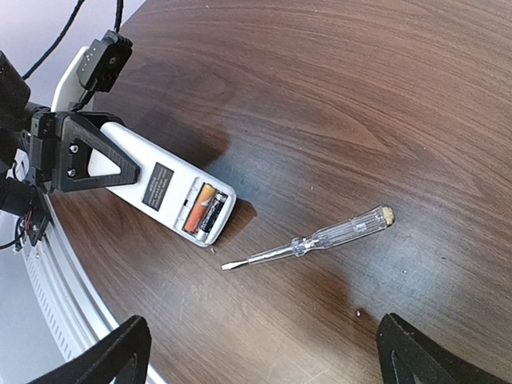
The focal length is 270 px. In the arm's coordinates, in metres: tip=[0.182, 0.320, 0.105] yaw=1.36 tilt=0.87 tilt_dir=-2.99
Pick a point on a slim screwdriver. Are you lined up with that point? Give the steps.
Slim screwdriver: at (376, 220)
Going straight down, the gripper lands at: (316, 315)
Gap right in the image ~ 0.047 m
Gap up in the image ~ 0.062 m
Image right, in the arm's axes = (cos(yaw), sin(yaw)) = (cos(1.36), sin(1.36)) = (0.209, 0.978)
Image up, in the arm's axes = (-sin(yaw), cos(yaw)) = (-0.978, 0.209)
Move = gap right * image right + gap up * image up = 0.047 * (0.209, 0.978) + 0.062 * (-0.978, 0.209) = (-0.051, 0.059) m
New position = tip + move = (0.182, 0.320) + (-0.051, 0.059) = (0.131, 0.379) m
Length of the move = sqrt((-0.051)**2 + 0.059**2) = 0.078 m
Lined up (within 0.02 m)? 0.078 >= 0.02, so no
